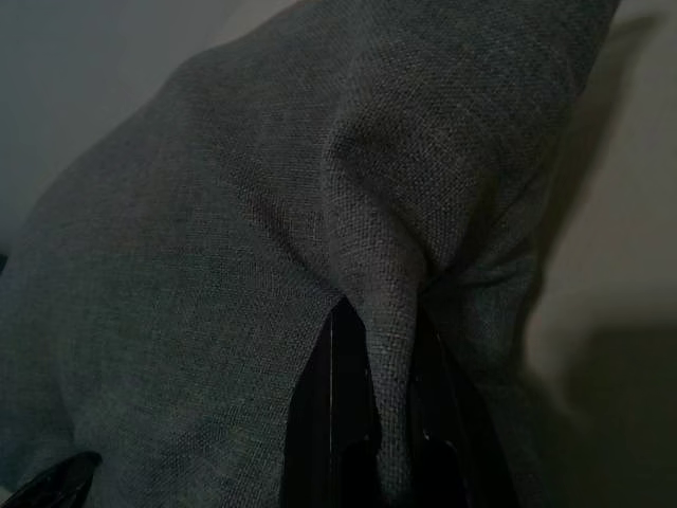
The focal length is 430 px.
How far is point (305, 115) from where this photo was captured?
4.73 inches

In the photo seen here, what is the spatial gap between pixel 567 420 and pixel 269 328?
9.2 centimetres

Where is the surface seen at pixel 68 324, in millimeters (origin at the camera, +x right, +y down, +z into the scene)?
(-96, 27, 152)

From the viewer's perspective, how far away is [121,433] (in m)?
0.126

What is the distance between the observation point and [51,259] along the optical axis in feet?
0.574

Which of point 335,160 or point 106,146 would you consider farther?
point 106,146

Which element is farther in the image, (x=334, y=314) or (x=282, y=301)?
(x=282, y=301)

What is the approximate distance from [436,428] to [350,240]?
3.7 cm

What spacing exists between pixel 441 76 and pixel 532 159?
1.16 inches

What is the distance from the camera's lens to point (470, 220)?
98mm

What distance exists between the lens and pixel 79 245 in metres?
0.163

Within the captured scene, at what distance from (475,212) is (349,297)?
0.037 m

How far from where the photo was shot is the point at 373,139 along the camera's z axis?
90mm

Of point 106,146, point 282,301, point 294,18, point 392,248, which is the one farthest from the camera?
point 106,146

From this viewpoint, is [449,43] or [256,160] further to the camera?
[256,160]

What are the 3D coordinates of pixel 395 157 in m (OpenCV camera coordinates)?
(0.012, -0.019, 0.090)

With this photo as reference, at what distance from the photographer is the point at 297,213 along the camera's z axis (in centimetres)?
11.5

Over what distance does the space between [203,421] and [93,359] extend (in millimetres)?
55

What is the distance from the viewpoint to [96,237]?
0.157 meters

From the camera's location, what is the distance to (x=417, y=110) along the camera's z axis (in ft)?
0.298

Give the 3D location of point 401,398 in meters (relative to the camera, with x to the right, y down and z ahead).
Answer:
(0.011, 0.025, 0.072)

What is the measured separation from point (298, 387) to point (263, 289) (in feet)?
0.146

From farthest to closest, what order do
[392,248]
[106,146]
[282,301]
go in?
1. [106,146]
2. [282,301]
3. [392,248]
